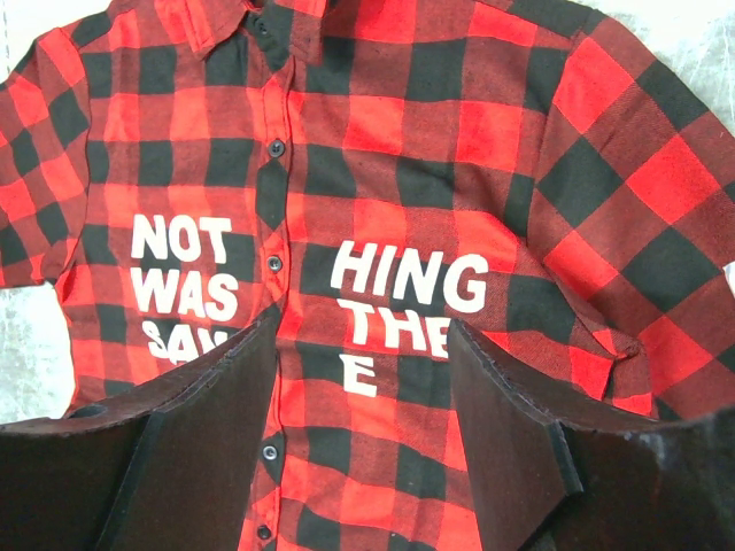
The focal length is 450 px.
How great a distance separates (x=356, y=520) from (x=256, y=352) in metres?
0.29

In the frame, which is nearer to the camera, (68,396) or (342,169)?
(342,169)

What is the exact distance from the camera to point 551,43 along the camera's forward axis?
253 millimetres

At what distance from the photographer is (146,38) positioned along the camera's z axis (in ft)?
1.17

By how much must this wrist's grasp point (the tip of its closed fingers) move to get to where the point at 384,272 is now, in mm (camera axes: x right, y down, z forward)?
(10, -19, 150)

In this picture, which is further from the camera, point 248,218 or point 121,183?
point 121,183

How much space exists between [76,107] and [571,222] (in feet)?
1.37

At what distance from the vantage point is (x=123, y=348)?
16.64 inches

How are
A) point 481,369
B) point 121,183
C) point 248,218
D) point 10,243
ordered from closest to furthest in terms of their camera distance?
1. point 481,369
2. point 248,218
3. point 121,183
4. point 10,243

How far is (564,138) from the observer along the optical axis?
0.841ft

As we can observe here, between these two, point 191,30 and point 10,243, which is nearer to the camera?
point 191,30

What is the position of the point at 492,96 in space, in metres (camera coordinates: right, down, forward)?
(0.068, -0.104, 0.265)

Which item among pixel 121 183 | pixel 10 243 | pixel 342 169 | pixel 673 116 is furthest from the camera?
pixel 10 243

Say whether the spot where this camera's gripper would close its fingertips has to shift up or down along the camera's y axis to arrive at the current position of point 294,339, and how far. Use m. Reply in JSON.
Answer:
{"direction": "down", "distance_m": 0.030}

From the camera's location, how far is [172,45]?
347 millimetres

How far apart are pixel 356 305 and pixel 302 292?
0.05 m

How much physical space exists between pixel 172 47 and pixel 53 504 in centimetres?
37.7

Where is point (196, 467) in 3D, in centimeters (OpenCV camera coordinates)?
(-3.4, 3.7, 8.5)

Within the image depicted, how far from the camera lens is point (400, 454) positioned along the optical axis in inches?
13.03

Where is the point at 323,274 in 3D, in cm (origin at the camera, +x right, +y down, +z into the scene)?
(-3.8, 0.1, 32.3)

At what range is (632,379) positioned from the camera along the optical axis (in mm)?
237

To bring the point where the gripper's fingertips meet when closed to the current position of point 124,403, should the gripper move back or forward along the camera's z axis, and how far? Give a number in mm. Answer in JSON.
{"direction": "back", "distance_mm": 68}

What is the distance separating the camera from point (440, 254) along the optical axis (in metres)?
0.28

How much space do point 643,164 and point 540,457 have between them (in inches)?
9.29

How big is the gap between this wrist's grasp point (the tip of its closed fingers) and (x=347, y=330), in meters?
0.17

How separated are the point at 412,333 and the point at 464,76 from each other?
166 mm

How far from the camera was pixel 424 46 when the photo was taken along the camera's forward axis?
0.28 meters
